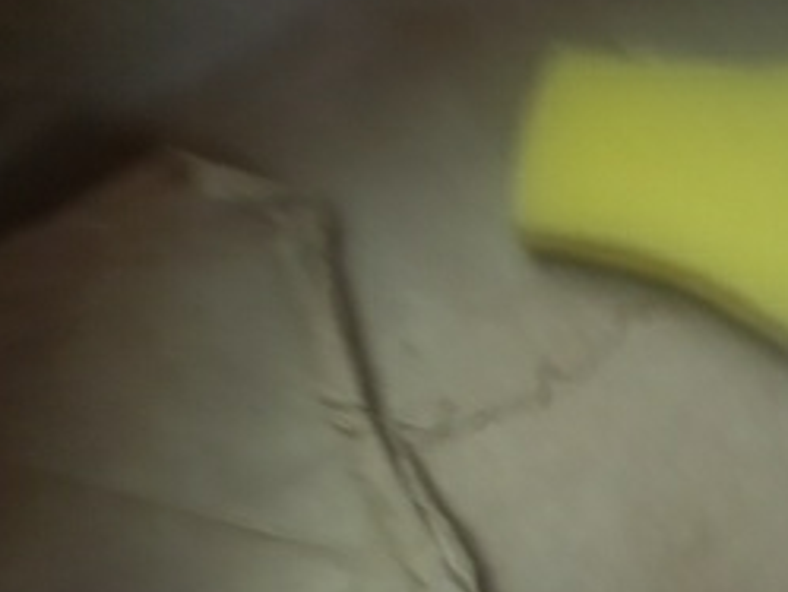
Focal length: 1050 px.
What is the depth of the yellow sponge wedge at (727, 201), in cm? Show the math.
Actual size ≈ 4.4 cm
Edge pixels: (722, 61), (732, 321)
Size in the image = √((732 - 722)² + (321 - 61)²) = 260 px
Distance = focal length × actual size / size in the image = 1050 × 4.4 / 260 = 17.8 cm
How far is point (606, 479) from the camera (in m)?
0.193
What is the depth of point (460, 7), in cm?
20.4
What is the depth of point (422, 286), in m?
0.196
